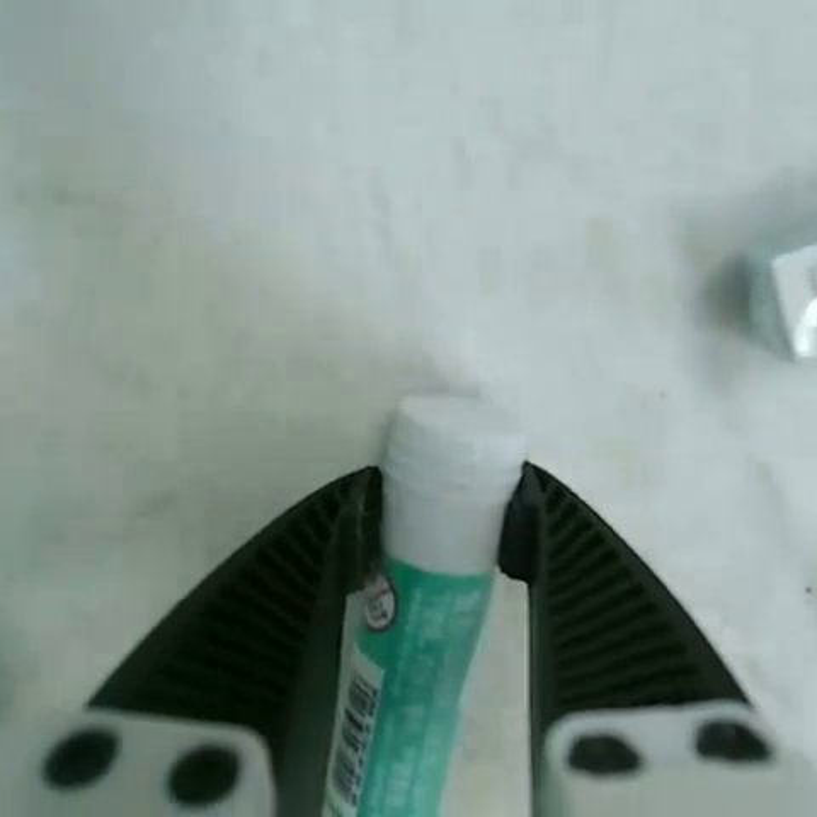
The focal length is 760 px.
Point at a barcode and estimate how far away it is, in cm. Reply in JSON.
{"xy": [359, 705], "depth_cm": 13.1}
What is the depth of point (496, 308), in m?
0.136
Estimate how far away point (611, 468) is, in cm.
13.9
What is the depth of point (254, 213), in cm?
14.2
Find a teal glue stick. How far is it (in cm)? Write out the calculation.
Position in the image: (455, 458)
Edges: (365, 600), (481, 623)
Apparent span = √((481 − 365)² + (623 − 600)²) = 118 px
Actual span ≈ 2.0 cm
Distance from the camera = focal length × actual span / apparent span = 760 × 2.0 / 118 = 12.9 cm
